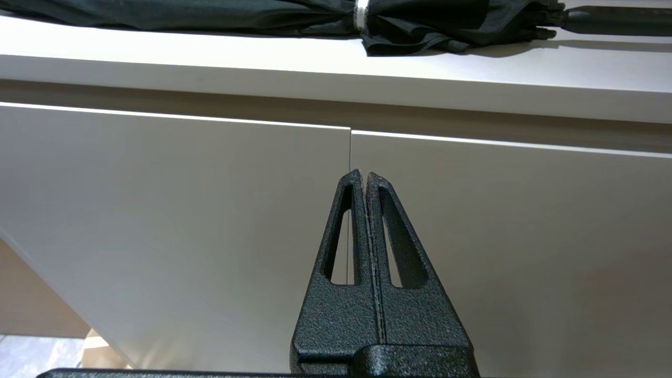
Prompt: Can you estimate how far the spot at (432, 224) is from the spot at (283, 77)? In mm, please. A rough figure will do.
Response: 202 mm

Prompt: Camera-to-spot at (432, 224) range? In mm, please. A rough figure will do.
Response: 349 mm

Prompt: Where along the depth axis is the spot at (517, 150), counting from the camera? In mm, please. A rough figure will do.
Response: 283 mm

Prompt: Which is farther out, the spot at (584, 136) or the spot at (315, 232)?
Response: the spot at (315, 232)

